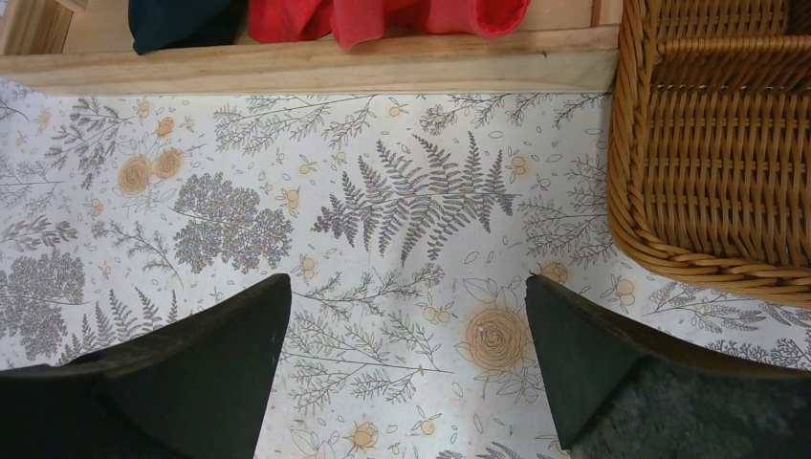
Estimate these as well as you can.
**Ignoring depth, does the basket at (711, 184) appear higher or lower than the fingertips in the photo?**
higher

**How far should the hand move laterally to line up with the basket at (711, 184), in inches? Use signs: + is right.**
7.3

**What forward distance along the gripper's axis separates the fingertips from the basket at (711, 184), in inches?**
4.0

